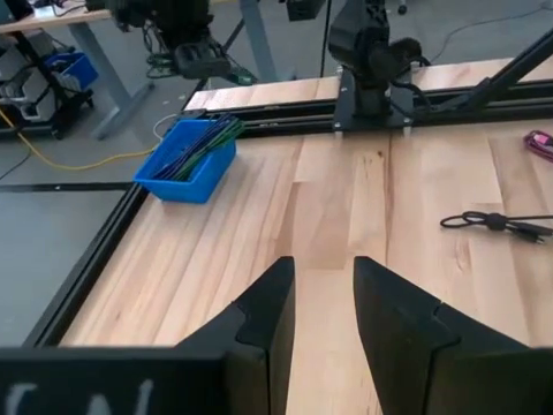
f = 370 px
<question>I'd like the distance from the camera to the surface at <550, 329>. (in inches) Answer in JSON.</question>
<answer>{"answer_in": 13.2}</answer>
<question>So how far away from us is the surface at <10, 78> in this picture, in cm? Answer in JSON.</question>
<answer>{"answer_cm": 249.6}</answer>
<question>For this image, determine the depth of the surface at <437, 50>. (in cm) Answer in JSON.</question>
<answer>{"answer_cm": 234.7}</answer>
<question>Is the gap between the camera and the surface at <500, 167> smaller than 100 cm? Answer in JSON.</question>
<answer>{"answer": true}</answer>
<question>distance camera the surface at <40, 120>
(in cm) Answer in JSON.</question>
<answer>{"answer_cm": 268.3}</answer>
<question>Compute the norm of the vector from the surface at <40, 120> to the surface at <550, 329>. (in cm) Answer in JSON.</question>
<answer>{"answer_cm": 311.4}</answer>
